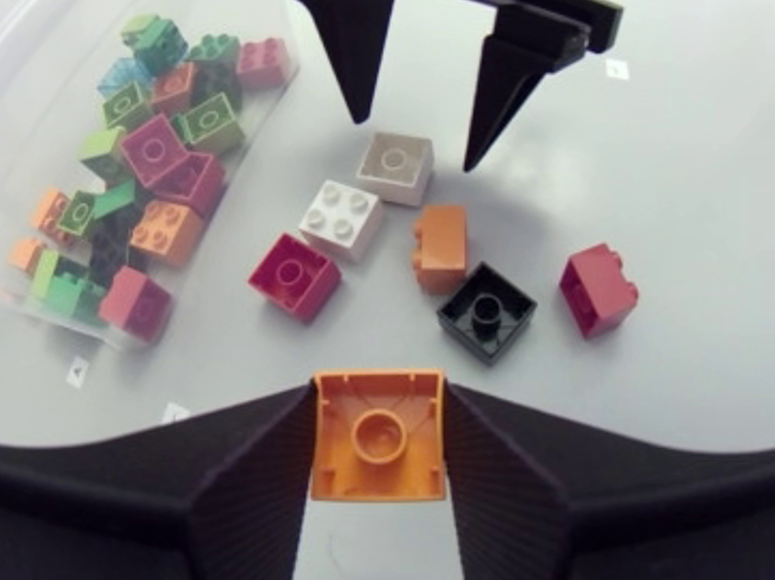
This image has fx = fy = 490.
Operator: If a flashlight at the orange plastic brick seen at (168, 232) were aimed straight at the orange duplo brick seen at (377, 456), which way across the photo would its beam point, right or left?
Robot: Right
Operator: Passing an item from the spot of the orange duplo brick seen at (377, 456) to the spot of the orange plastic brick seen at (168, 232), which image direction does it move: right or left?
Robot: Left
